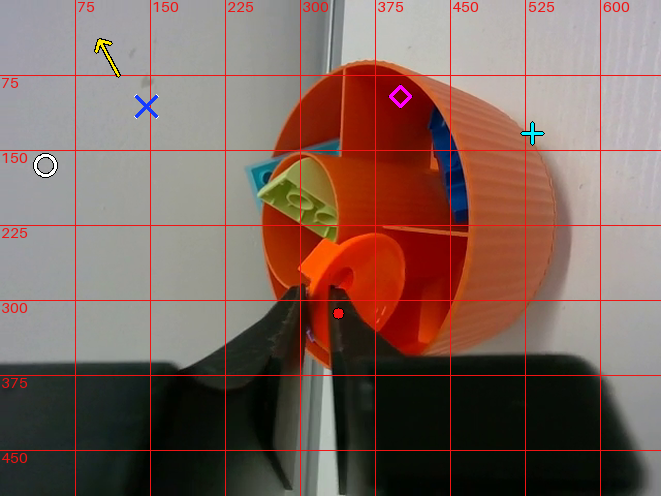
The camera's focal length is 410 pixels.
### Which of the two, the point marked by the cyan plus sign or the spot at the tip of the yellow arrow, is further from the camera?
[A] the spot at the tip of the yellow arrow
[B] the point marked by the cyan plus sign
A

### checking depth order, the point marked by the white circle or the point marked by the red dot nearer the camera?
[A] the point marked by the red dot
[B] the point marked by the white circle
A

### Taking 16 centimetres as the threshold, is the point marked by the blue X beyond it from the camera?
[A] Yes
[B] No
A

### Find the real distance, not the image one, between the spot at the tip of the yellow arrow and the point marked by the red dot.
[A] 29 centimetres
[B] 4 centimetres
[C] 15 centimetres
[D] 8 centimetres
A

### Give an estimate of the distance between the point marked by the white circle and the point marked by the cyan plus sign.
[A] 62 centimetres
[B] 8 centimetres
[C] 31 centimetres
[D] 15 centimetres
C

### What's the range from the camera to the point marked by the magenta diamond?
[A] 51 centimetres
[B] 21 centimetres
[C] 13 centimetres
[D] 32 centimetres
B

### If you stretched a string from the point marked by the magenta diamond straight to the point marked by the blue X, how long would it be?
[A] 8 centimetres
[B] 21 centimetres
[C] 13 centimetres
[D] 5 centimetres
B

